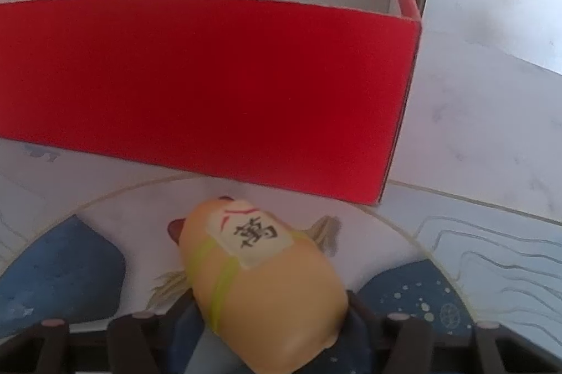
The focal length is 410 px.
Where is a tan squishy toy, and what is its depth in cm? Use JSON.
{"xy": [268, 291], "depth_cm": 11.3}
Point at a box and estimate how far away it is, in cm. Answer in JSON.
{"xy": [255, 57], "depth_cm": 17.2}
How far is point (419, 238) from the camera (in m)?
0.208
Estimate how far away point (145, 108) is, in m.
0.208
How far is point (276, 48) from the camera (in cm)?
16.7
